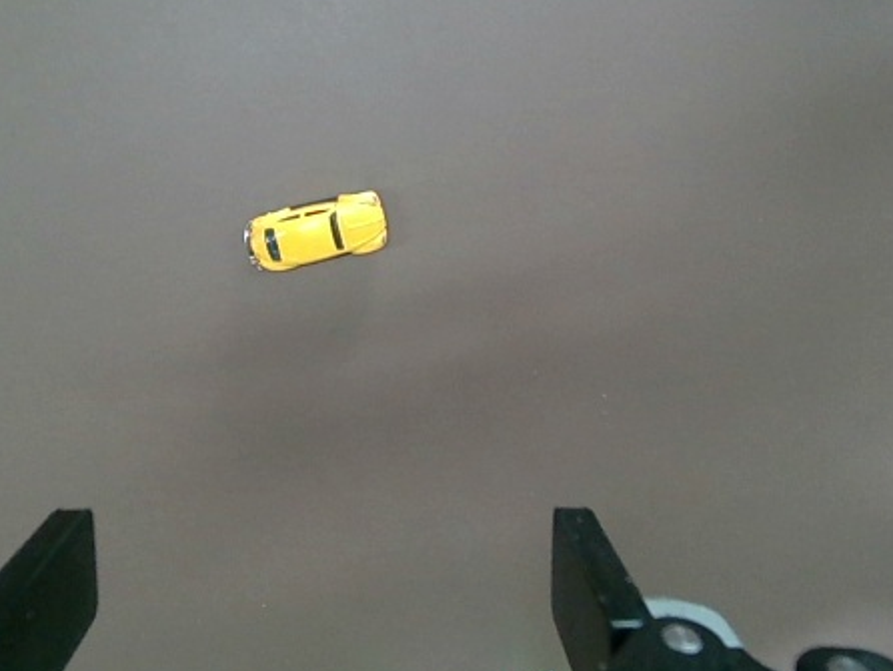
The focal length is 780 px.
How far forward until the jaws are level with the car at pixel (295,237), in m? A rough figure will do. about 0.43 m
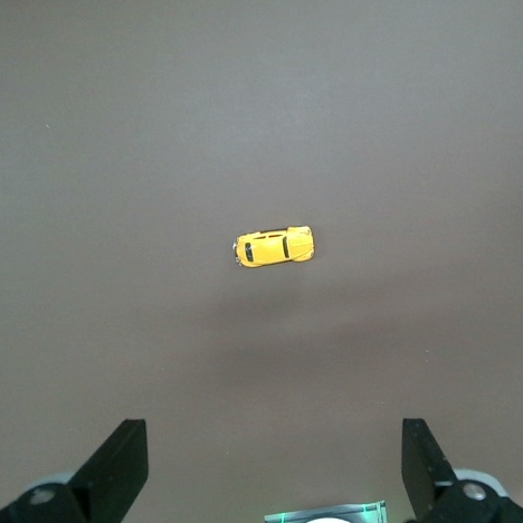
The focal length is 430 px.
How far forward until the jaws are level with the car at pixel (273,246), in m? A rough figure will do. about 0.42 m
